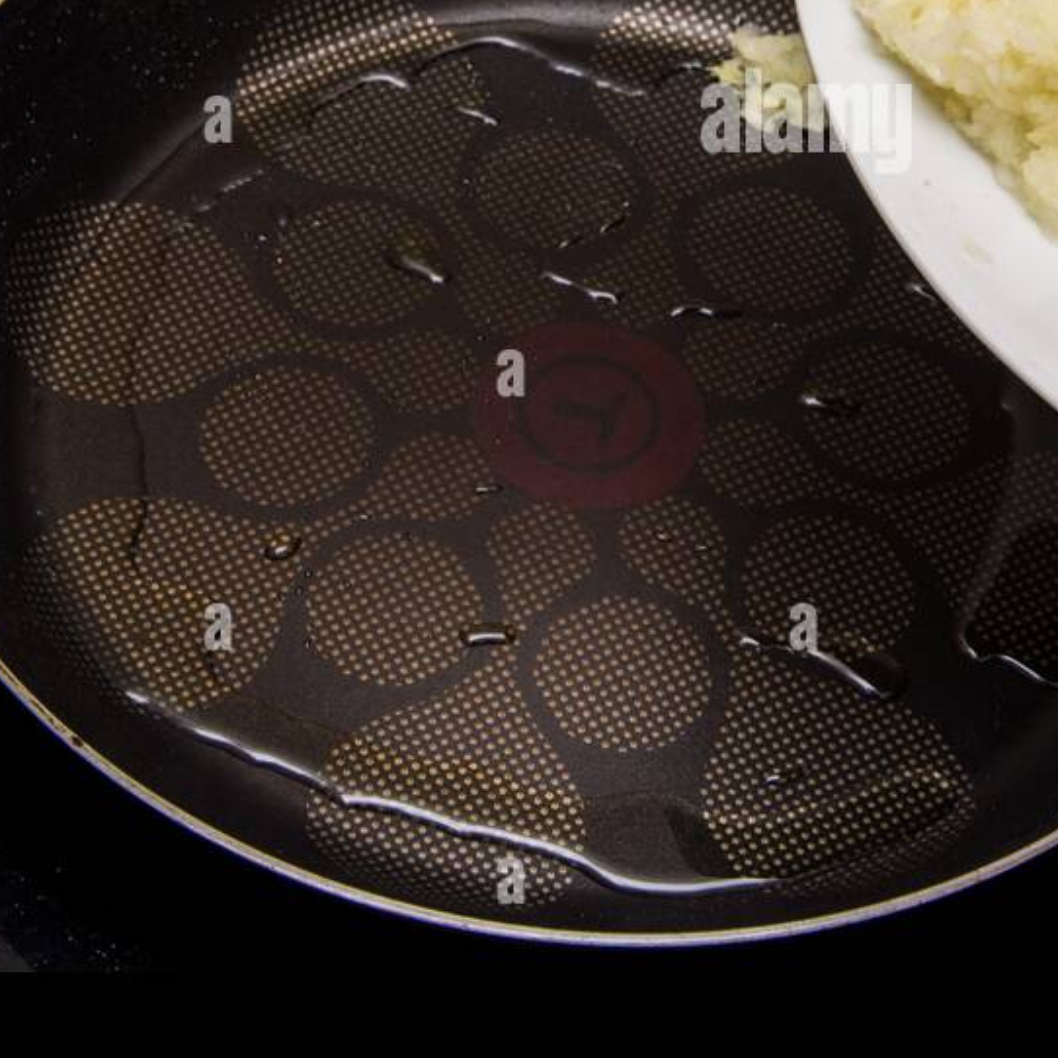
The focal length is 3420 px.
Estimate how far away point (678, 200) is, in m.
0.73
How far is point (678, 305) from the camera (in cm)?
71.0
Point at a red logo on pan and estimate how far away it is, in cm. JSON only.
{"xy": [592, 418], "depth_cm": 69.4}
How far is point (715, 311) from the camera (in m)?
0.71
